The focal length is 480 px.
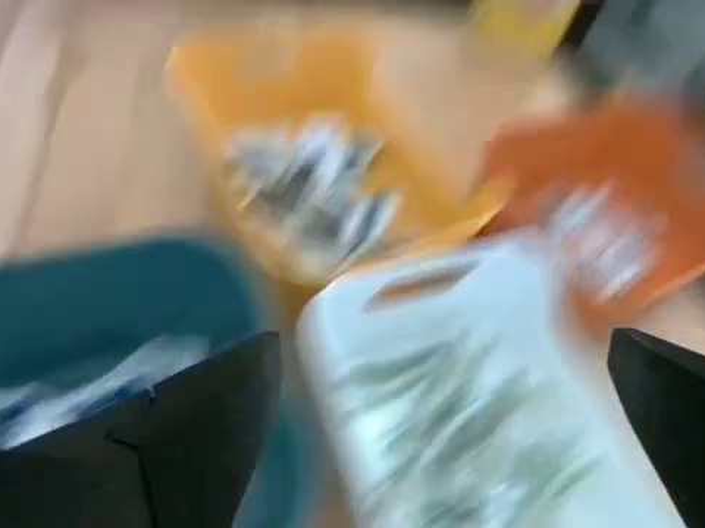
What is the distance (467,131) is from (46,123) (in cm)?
31.4

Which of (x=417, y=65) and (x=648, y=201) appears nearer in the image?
(x=648, y=201)

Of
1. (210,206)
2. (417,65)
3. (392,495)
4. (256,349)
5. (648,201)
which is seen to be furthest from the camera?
(417,65)

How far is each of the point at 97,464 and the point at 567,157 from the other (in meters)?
0.395

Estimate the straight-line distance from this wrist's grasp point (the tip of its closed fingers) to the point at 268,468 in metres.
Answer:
0.159

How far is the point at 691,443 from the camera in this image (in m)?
0.075

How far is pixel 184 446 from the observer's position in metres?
0.071

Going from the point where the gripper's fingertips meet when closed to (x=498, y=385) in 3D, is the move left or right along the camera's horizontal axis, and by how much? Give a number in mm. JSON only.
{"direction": "right", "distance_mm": 58}

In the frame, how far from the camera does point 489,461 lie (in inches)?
9.10

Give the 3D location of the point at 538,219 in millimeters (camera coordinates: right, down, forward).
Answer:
(143, -34, 352)

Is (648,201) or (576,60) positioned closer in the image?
(648,201)

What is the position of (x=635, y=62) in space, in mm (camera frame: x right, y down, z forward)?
(1359, -972, 2148)

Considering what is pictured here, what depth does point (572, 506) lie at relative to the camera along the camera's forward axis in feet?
0.704

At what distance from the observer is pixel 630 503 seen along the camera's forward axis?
0.686ft

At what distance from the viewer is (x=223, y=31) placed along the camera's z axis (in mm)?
434

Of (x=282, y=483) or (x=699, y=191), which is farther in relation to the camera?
(x=699, y=191)

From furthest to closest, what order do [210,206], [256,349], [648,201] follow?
[648,201]
[210,206]
[256,349]

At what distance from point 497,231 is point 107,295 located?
243 millimetres

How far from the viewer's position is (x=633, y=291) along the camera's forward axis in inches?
12.18

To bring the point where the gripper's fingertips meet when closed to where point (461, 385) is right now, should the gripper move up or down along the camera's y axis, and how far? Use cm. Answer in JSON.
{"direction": "down", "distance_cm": 4.6}

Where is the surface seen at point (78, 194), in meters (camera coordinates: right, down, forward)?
(-0.168, -0.043, 0.311)

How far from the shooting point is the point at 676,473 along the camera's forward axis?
79 mm

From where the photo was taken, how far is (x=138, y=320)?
0.260m

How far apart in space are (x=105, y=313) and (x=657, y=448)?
0.805ft

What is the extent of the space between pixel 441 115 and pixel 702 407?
37.5 centimetres

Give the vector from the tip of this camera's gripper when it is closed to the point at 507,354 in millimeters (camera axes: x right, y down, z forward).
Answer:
(65, 31, 149)

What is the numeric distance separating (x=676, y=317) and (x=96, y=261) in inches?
14.62
